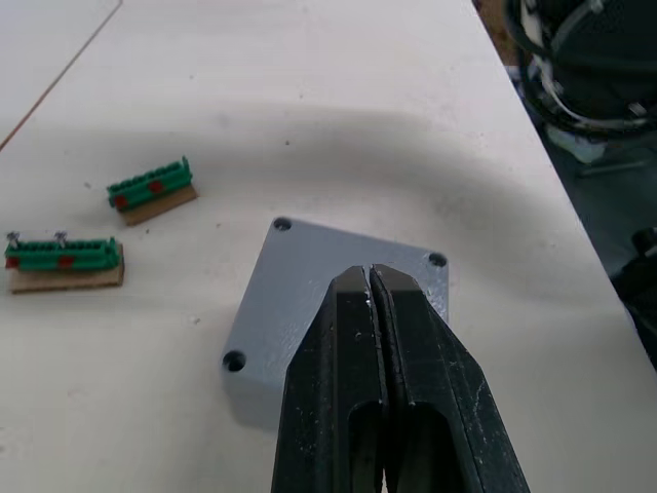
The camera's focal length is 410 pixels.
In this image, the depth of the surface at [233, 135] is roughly twenty-nine centimetres.
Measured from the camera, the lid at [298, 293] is sixteen centimetres away.
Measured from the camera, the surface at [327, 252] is sixteen centimetres away.
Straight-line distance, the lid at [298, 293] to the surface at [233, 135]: eighteen centimetres.
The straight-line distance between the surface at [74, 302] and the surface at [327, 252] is thirteen centimetres.
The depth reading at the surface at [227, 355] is fifteen centimetres.
